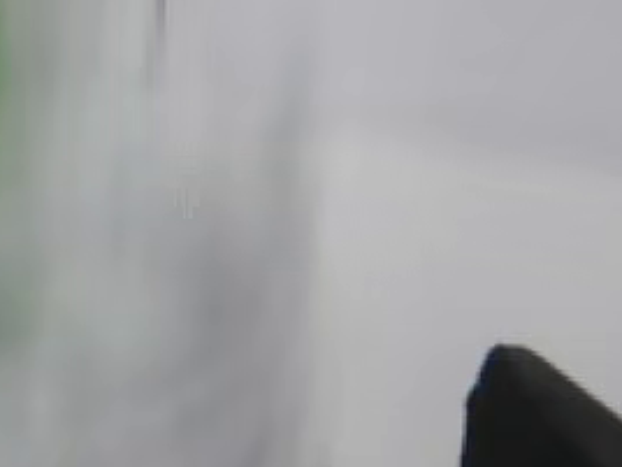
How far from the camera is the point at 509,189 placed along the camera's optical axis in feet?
1.203

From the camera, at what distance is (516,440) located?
10.9cm

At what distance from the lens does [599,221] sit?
1.160 ft

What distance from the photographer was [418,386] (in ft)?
0.970

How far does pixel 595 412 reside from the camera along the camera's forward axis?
0.355ft

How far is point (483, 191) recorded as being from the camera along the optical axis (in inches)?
14.36

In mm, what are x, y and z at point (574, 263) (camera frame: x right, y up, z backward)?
(74, -8, -338)

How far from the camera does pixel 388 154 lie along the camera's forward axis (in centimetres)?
37.5

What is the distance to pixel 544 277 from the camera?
331mm

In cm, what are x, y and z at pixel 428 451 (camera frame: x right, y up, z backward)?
(2.7, -5.2, -27.8)
